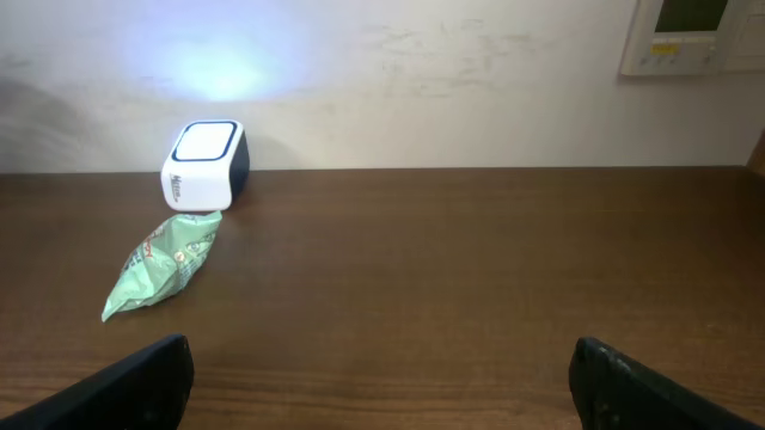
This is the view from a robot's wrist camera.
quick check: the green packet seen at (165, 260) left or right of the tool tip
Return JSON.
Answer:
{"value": "left"}
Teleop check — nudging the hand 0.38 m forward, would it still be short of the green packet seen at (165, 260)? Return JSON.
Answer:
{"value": false}
